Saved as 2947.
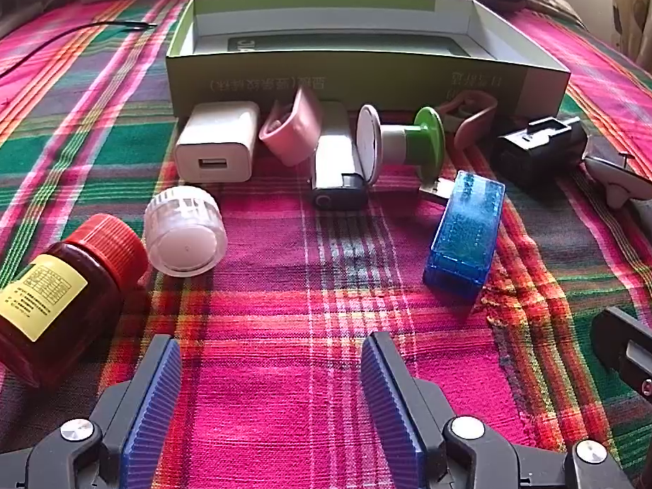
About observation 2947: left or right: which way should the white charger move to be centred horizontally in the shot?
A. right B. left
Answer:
A. right
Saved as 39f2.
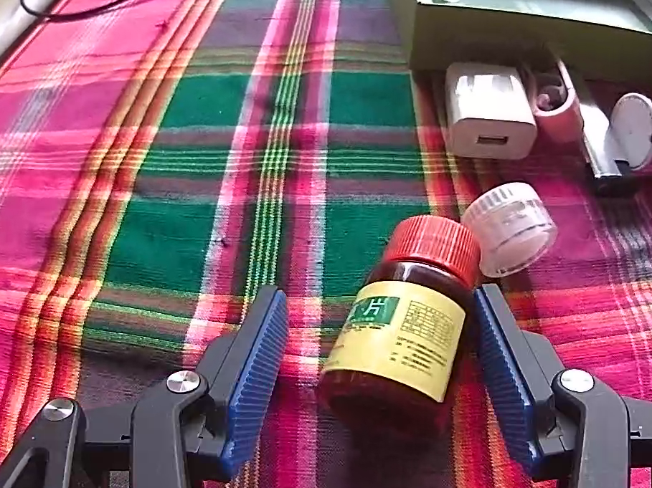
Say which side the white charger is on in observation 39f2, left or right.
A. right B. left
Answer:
A. right
